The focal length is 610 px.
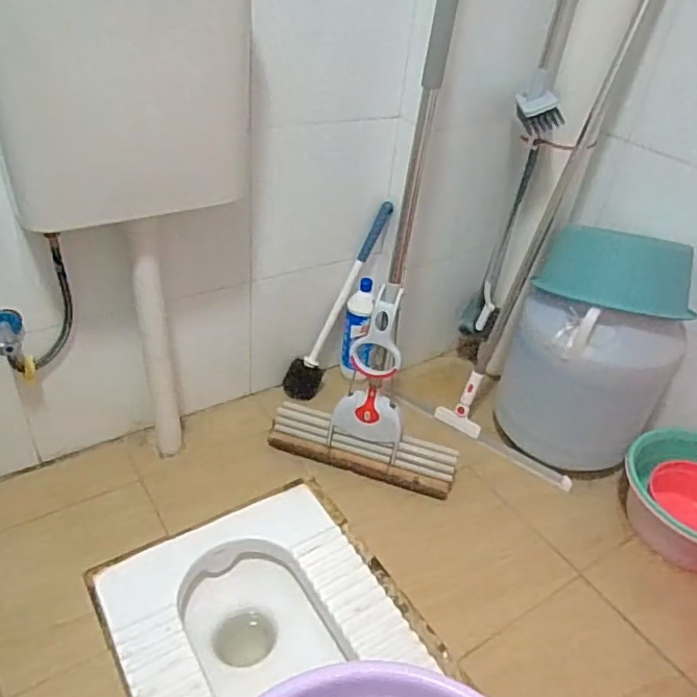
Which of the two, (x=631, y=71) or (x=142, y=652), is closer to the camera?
(x=142, y=652)

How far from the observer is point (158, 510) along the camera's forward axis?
1.18 meters

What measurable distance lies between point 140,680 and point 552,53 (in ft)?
4.20

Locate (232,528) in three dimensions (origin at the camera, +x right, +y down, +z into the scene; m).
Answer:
(-0.218, 0.337, 1.132)

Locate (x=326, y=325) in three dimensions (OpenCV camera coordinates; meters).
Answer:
(-0.053, -0.055, 1.416)

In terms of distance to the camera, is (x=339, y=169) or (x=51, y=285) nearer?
(x=51, y=285)

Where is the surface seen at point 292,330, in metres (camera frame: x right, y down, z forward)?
(-0.128, -0.042, 1.384)

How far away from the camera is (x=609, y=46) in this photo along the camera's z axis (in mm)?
1121

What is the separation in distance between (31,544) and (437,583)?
0.75 meters

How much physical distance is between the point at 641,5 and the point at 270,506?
1143mm

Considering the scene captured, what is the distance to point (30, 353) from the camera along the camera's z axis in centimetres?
106.5

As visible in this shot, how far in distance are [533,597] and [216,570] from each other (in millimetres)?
577

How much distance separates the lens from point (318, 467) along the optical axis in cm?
125.8

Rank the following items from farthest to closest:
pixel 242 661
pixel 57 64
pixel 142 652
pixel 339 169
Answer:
pixel 339 169
pixel 242 661
pixel 142 652
pixel 57 64

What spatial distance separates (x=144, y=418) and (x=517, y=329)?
2.664 feet

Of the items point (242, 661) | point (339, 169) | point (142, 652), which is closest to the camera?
point (142, 652)

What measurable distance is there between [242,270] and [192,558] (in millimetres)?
555

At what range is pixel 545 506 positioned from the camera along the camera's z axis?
1239mm

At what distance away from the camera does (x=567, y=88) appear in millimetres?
1168

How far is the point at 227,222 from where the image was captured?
1.13 meters

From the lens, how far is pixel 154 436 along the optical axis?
1275 mm

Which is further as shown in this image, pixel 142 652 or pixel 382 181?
pixel 382 181

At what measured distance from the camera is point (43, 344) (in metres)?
1.07
